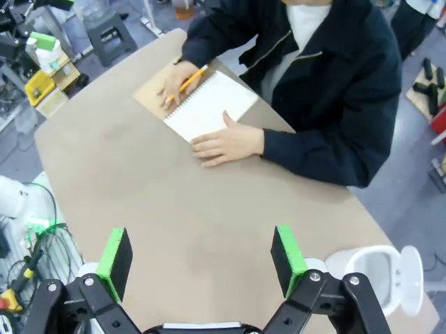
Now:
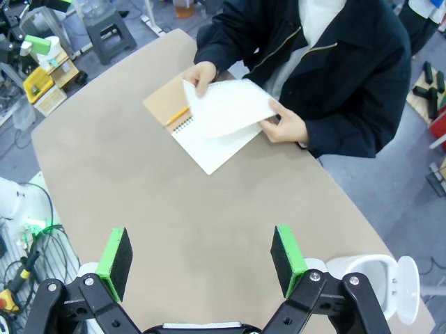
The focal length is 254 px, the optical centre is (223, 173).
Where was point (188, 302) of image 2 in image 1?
[191, 297]
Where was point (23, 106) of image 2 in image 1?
[25, 109]
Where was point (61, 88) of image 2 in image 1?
[63, 91]
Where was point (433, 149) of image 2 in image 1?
[435, 146]
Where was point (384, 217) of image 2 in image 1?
[387, 213]
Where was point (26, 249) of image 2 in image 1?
[29, 248]
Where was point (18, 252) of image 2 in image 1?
[21, 252]
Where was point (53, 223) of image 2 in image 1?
[56, 222]
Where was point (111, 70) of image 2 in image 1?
[111, 71]
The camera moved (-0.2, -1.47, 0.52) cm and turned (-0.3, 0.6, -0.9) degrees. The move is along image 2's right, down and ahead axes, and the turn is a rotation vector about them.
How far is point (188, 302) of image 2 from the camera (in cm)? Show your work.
In image 1: (191, 297)
Lens distortion: too large to triangulate
Depth ~ 48.5 cm
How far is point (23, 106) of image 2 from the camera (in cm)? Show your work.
In image 1: (25, 109)
Lens distortion: too large to triangulate
Depth ~ 170.2 cm
